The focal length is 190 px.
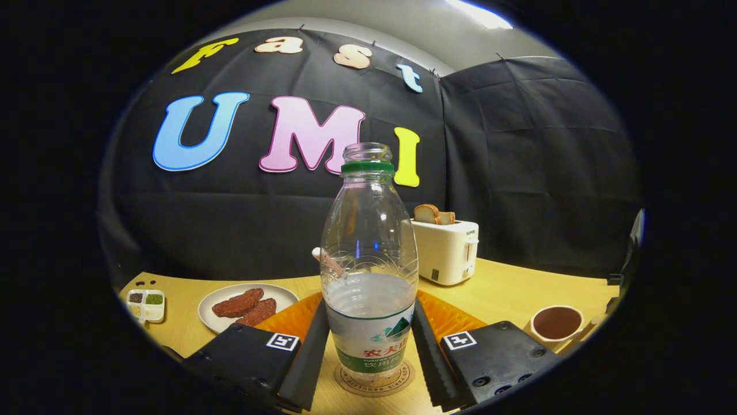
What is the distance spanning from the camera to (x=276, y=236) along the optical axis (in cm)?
44.7

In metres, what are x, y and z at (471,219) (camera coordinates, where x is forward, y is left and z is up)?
(0.945, -0.533, -0.027)

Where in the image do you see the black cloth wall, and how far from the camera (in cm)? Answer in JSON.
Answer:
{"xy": [519, 173], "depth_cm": 71.7}

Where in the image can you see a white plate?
(209, 308)

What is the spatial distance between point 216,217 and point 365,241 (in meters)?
0.467

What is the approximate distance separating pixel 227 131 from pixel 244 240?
0.346 metres

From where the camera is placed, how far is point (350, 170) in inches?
4.09

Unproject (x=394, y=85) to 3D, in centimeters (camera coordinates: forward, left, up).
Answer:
(71.7, -9.7, 73.1)

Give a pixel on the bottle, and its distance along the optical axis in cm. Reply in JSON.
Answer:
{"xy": [368, 271], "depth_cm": 9.6}

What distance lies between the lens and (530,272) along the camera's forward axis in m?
0.401

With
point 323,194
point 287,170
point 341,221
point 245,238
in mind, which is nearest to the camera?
point 341,221

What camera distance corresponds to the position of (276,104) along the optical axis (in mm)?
416

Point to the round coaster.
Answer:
[376,385]

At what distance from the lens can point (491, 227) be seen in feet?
2.793

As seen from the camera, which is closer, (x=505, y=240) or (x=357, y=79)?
(x=357, y=79)

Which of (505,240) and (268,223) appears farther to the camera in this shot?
(505,240)

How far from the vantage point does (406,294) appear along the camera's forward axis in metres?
0.101

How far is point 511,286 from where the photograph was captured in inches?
13.63

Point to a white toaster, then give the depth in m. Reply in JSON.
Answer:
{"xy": [446, 251], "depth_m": 0.383}

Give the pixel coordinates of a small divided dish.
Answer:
(145, 305)

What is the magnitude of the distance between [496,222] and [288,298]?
3.163 ft

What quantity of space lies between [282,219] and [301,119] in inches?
13.63

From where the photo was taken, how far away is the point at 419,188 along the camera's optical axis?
80.9 cm
